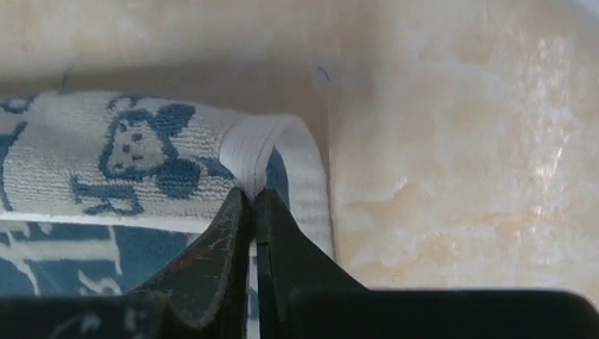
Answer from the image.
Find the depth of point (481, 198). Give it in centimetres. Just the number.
19.0

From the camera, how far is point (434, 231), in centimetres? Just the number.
19.9

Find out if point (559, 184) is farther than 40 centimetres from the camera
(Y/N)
N

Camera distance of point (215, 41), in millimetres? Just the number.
190

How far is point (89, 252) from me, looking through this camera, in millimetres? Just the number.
241

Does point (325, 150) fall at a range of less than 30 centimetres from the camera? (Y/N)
Y

